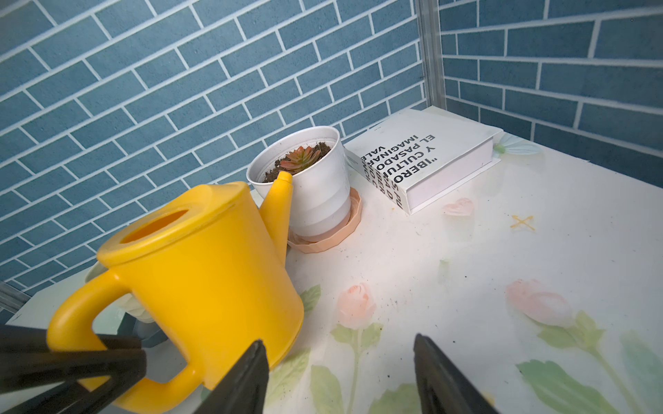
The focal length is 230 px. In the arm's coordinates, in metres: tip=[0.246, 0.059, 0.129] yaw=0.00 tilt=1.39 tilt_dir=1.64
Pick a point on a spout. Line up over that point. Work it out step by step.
Spout: at (275, 209)
Spot straight below the gripper: below the image
Gap right in the image ≈ -0.064 m
Gap up in the image ≈ 0.130 m
Image right, in the arm's axes = (cos(yaw), sin(yaw)) = (cos(0.00), sin(0.00)) = (1.000, 0.000)
Image up, in the arm's axes = (-sin(yaw), cos(yaw)) = (0.000, 1.000)
Move = gap right · image right + gap up · image up = -0.064 · (1.000, 0.000) + 0.130 · (0.000, 1.000) = (-0.064, 0.130) m
Target = tip + move = (0.246, 0.059) + (-0.064, 0.130) = (0.182, 0.189) m
Length of the move = √((-0.064)² + 0.130²) = 0.145 m
Lined up already (within 0.02 m)? 0.145 ≥ 0.02, so no
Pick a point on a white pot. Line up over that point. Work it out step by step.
White pot: at (321, 186)
Spot straight below the gripper: below the image
Gap right in the image ≈ -0.035 m
Gap up in the image ≈ 0.201 m
Image right, in the arm's axes = (cos(yaw), sin(yaw)) = (cos(0.00), sin(0.00)) = (1.000, 0.000)
Image up, in the arm's axes = (-sin(yaw), cos(yaw)) = (0.000, 1.000)
Move = gap right · image right + gap up · image up = -0.035 · (1.000, 0.000) + 0.201 · (0.000, 1.000) = (-0.035, 0.201) m
Target = tip + move = (0.246, 0.059) + (-0.035, 0.201) = (0.211, 0.260) m
Length of the move = √((-0.035)² + 0.201²) = 0.204 m
Lined up already (within 0.02 m)? 0.204 ≥ 0.02, so no
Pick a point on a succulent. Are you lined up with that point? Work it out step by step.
Succulent: at (302, 157)
Spot straight below the gripper: below the image
Gap right in the image ≈ -0.057 m
Gap up in the image ≈ 0.251 m
Image right, in the arm's axes = (cos(yaw), sin(yaw)) = (cos(0.00), sin(0.00)) = (1.000, 0.000)
Image up, in the arm's axes = (-sin(yaw), cos(yaw)) = (0.000, 1.000)
Move = gap right · image right + gap up · image up = -0.057 · (1.000, 0.000) + 0.251 · (0.000, 1.000) = (-0.057, 0.251) m
Target = tip + move = (0.246, 0.059) + (-0.057, 0.251) = (0.189, 0.310) m
Length of the move = √((-0.057)² + 0.251²) = 0.257 m
Lined up (within 0.02 m)? 0.257 ≥ 0.02, so no
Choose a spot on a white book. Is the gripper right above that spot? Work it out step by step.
White book: at (422, 151)
Spot straight below the gripper: below the image
Gap right in the image ≈ 0.105 m
Gap up in the image ≈ 0.295 m
Image right, in the arm's axes = (cos(yaw), sin(yaw)) = (cos(0.00), sin(0.00)) = (1.000, 0.000)
Image up, in the arm's axes = (-sin(yaw), cos(yaw)) = (0.000, 1.000)
Move = gap right · image right + gap up · image up = 0.105 · (1.000, 0.000) + 0.295 · (0.000, 1.000) = (0.105, 0.295) m
Target = tip + move = (0.246, 0.059) + (0.105, 0.295) = (0.351, 0.354) m
Length of the move = √(0.105² + 0.295²) = 0.313 m
Lined up (within 0.02 m)? 0.313 ≥ 0.02, so no
